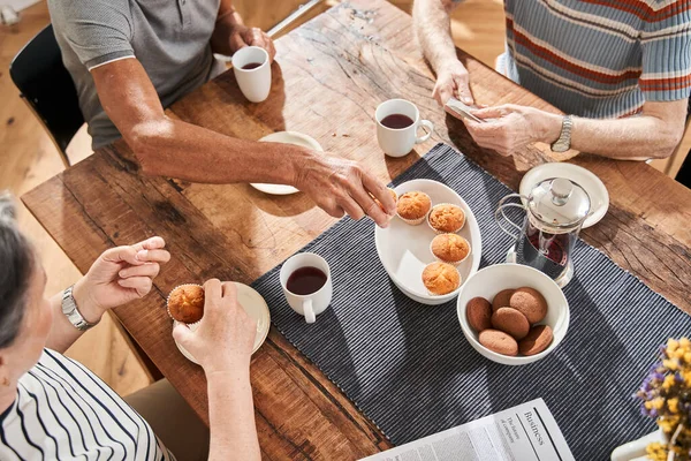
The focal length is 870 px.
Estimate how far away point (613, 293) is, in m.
1.297
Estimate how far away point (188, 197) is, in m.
1.467
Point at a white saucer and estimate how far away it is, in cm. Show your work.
Pixel: (250, 309)
Endpoints: (180, 350), (267, 305)
Size in the image = √((267 − 180)² + (350 − 305)²) = 98 px
Physical size ≈ 15.0 cm
Depth = focal length × physical size ÷ size in the image = 870 × 15.0 ÷ 98 = 133.2 cm
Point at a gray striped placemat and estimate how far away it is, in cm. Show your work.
Pixel: (437, 352)
Endpoints: (257, 289), (647, 365)
Size in the image = √((647 − 257)² + (365 − 289)²) = 397 px
Physical size ≈ 57.6 cm
Depth = focal length × physical size ÷ size in the image = 870 × 57.6 ÷ 397 = 126.2 cm
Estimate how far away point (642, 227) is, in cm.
135.8
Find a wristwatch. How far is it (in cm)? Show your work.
Pixel: (74, 311)
Endpoints: (63, 292), (84, 330)
Size in the image = √((84 − 63)² + (330 − 292)²) = 43 px
Physical size ≈ 6.6 cm
Depth = focal length × physical size ÷ size in the image = 870 × 6.6 ÷ 43 = 133.5 cm
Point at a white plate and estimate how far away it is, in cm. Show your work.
Pixel: (417, 241)
Endpoints: (405, 294), (446, 186)
Size in the image = √((446 − 405)² + (294 − 186)²) = 116 px
Physical size ≈ 18.1 cm
Depth = focal length × physical size ÷ size in the image = 870 × 18.1 ÷ 116 = 135.8 cm
